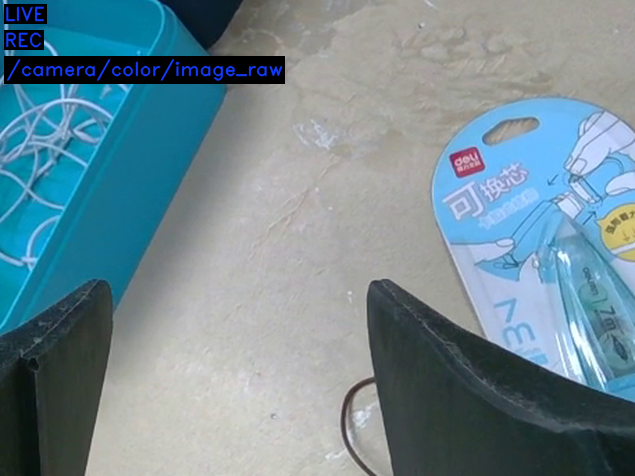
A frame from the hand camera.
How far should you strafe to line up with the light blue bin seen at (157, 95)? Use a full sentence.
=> Measured left/right from the fingertips, the light blue bin seen at (157, 95) sits 3.9 cm left.
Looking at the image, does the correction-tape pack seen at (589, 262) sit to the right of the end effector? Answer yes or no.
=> Yes
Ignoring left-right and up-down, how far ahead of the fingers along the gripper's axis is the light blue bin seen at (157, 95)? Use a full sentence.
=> Along where the gripper points, the separation between its tips and the light blue bin seen at (157, 95) is 14.4 cm.
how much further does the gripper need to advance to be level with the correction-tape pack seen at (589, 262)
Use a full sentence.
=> Only counting the approach direction, the correction-tape pack seen at (589, 262) is forward of the fingertip plane by 3.8 cm.
